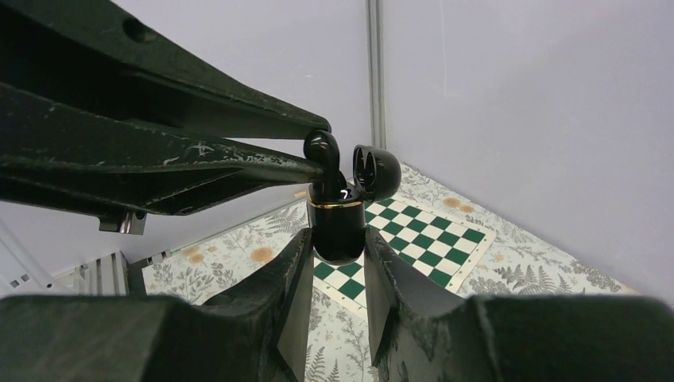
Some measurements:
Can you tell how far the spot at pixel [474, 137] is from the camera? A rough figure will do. about 74 centimetres
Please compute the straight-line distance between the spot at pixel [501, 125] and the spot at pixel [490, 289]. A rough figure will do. about 32 centimetres
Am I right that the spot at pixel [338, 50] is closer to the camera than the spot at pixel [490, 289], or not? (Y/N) N
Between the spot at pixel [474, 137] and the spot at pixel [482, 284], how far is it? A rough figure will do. about 32 centimetres
